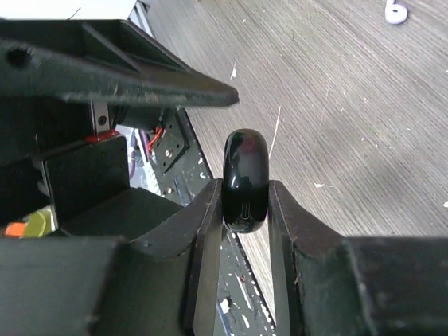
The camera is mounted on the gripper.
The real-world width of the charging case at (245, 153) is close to 2 centimeters.
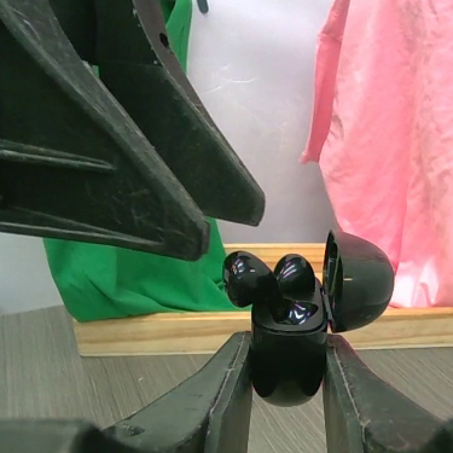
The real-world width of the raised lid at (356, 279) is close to 2 centimeters.
